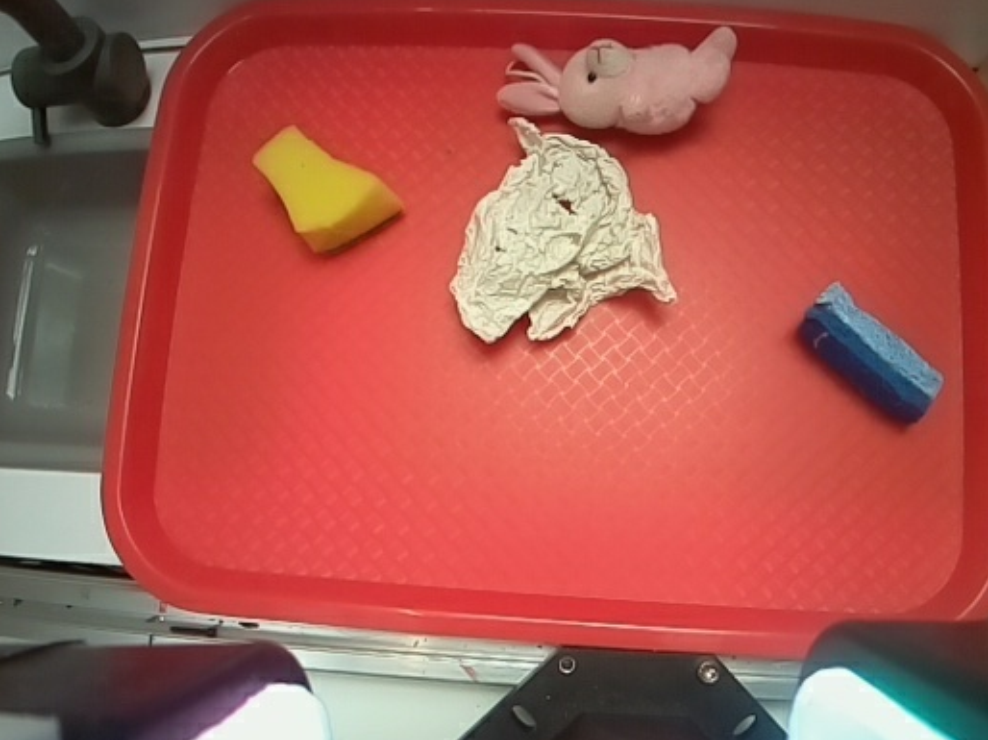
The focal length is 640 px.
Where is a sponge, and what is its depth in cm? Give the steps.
Location: (850, 341)
Opposite edges: (813, 306), (927, 406)
Apparent size = √((927 − 813)² + (406 − 306)²) = 152 px
Actual size ≈ 6.7 cm
Distance = focal length × actual size ÷ apparent size = 640 × 6.7 ÷ 152 = 28.2 cm
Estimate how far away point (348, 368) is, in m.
0.294
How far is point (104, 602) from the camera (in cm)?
29.4
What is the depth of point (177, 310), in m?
0.300
